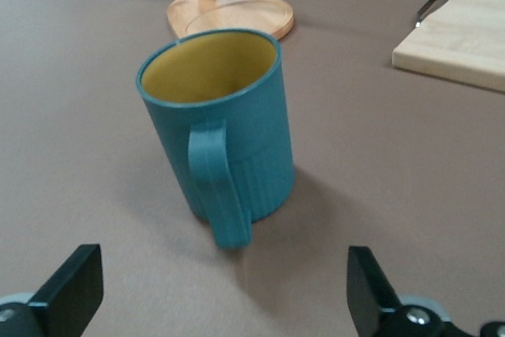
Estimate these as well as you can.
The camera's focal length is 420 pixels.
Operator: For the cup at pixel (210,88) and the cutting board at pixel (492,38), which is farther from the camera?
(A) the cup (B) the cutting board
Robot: B
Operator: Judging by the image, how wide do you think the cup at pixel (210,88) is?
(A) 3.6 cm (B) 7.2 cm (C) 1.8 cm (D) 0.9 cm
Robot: B
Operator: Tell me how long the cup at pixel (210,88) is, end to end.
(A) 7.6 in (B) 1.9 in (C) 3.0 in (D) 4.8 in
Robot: D
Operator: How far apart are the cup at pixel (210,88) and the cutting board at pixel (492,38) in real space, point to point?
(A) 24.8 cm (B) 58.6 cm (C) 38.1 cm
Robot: A
